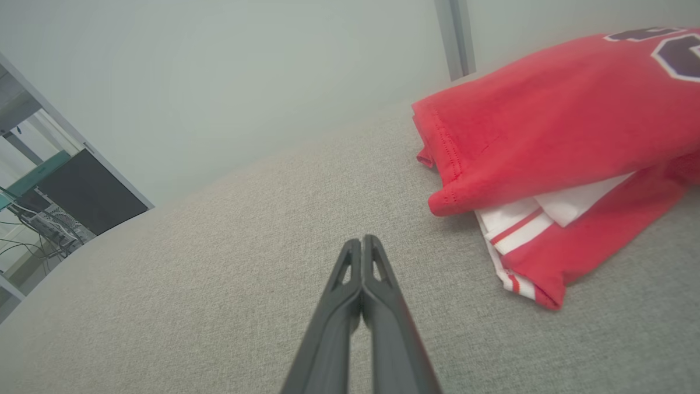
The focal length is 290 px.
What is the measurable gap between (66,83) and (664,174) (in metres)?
1.006

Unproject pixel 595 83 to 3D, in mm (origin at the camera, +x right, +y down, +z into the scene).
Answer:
(141, -66, 162)

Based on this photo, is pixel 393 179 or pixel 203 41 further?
pixel 203 41

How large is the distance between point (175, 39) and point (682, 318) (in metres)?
0.845

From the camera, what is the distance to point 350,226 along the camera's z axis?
0.246 metres

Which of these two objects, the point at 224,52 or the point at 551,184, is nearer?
the point at 551,184

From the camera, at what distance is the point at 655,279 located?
5.17 inches

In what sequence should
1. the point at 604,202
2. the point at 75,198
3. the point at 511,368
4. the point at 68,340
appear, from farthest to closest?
the point at 75,198, the point at 68,340, the point at 604,202, the point at 511,368

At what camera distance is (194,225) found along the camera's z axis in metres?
0.376

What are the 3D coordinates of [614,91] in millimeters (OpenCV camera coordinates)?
(146, -59, 155)

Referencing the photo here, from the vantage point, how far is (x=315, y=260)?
0.231 meters

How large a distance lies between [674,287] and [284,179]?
340 millimetres

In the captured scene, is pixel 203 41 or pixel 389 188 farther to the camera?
pixel 203 41

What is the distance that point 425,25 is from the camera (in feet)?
2.155

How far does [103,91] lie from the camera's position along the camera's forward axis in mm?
692

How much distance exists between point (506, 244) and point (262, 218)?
0.234 m

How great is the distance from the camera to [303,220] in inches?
10.81

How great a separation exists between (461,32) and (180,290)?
0.733 meters

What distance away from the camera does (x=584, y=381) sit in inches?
4.60

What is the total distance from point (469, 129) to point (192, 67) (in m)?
0.692

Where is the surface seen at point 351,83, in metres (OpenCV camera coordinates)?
(0.005, -0.276, 0.725)

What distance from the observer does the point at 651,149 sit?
0.140m

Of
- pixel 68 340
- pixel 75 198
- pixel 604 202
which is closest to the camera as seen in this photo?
pixel 604 202
